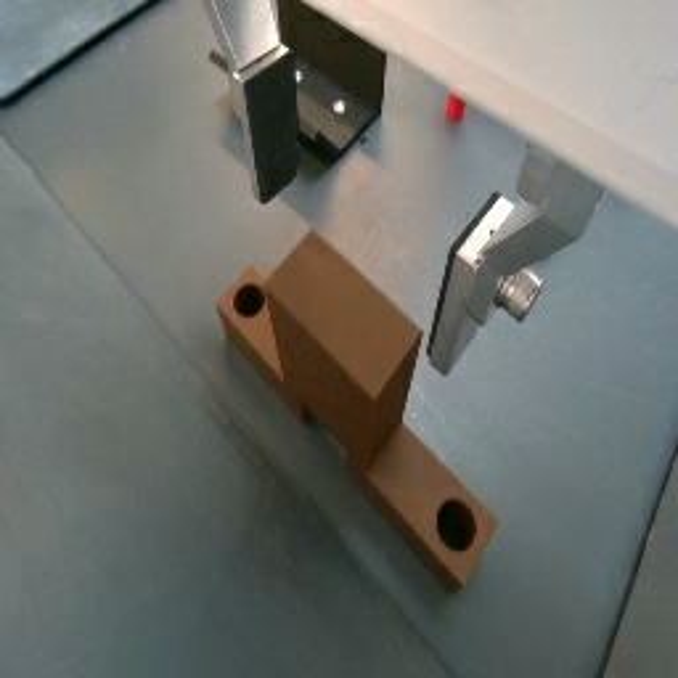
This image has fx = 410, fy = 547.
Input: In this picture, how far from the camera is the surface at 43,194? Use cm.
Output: 31.1 cm
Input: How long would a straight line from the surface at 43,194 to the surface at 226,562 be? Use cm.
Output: 27.0 cm
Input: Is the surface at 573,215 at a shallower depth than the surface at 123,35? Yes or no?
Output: yes
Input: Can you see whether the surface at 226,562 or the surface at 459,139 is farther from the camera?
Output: the surface at 459,139
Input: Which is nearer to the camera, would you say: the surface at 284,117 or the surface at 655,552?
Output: the surface at 284,117
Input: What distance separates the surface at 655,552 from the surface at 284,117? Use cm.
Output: 24.2 cm
